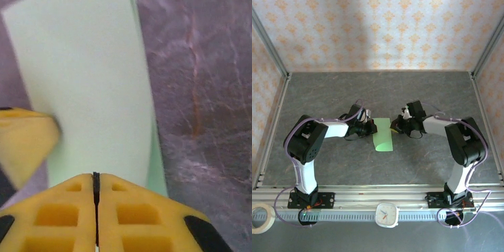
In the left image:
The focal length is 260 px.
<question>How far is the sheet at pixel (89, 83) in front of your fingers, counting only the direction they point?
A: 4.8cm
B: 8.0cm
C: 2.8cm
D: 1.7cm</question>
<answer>A</answer>
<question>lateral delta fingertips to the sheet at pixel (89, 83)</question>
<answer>0.5cm to the left</answer>
